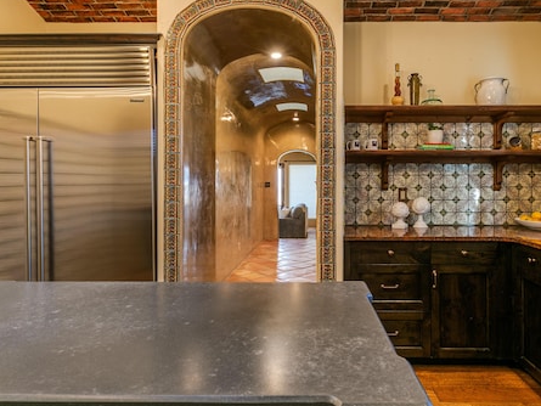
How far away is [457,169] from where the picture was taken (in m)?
3.03

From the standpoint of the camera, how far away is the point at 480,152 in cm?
266

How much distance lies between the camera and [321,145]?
2455 millimetres

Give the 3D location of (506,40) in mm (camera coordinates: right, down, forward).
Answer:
(2078, -1431, 2944)

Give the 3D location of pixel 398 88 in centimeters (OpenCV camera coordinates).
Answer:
(106, -95, 288)

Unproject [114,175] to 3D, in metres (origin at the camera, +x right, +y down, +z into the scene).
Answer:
(-1.05, -0.19, 2.61)

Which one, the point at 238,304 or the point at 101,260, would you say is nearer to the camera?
the point at 238,304

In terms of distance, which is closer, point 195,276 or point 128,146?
point 128,146

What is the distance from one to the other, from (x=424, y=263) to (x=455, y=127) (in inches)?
53.1

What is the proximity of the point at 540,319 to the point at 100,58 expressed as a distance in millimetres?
3318

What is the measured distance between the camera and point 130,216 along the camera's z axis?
2620 mm

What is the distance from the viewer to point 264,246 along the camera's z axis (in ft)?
26.1

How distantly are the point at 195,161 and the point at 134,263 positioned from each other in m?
0.93

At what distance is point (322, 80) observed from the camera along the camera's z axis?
8.08ft

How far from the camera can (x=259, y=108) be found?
21.7 feet

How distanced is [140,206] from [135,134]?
1.61 feet

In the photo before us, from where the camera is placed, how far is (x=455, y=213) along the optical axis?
3042mm

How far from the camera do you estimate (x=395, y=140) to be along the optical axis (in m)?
3.10

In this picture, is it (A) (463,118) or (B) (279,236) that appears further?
(B) (279,236)

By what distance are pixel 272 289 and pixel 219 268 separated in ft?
10.4

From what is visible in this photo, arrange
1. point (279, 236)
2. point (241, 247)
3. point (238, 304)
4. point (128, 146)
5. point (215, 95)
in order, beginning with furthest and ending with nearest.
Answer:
point (279, 236) > point (241, 247) > point (215, 95) > point (128, 146) > point (238, 304)

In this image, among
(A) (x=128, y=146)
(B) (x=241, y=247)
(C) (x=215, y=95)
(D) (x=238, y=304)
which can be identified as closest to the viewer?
(D) (x=238, y=304)

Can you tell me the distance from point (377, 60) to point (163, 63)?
1.79 meters
